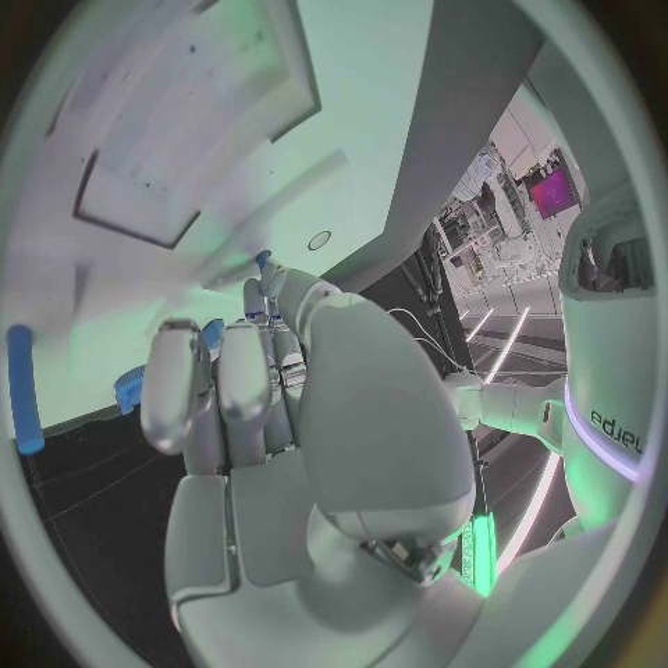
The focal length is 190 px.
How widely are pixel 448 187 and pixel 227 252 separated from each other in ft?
0.987

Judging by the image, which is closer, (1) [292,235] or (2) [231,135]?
(2) [231,135]

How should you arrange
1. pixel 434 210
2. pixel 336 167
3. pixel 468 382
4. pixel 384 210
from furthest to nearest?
pixel 468 382, pixel 434 210, pixel 384 210, pixel 336 167

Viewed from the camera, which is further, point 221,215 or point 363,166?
point 363,166

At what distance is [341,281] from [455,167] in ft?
0.820

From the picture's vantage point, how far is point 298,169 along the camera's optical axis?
7.9 cm

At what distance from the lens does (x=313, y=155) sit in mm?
77

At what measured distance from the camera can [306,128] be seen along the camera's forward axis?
62mm

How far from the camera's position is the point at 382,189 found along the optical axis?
0.142m

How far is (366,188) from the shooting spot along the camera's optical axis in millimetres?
128

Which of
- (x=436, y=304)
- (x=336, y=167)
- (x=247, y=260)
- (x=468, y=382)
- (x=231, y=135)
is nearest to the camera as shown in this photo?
(x=231, y=135)

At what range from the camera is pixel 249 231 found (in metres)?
0.097

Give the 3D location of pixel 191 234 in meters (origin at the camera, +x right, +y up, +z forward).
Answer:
(-0.066, 0.038, 0.072)

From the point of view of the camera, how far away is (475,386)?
371 millimetres

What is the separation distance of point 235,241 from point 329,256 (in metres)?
0.127

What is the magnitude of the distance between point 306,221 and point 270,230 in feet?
0.094

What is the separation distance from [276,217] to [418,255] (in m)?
0.734

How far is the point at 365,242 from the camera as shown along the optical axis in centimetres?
24.0

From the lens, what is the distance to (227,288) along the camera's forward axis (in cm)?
13.4

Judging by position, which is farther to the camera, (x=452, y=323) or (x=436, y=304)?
(x=452, y=323)

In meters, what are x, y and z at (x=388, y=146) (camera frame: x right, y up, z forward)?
(0.041, 0.098, 0.096)

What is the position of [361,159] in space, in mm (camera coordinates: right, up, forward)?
(21, 86, 96)
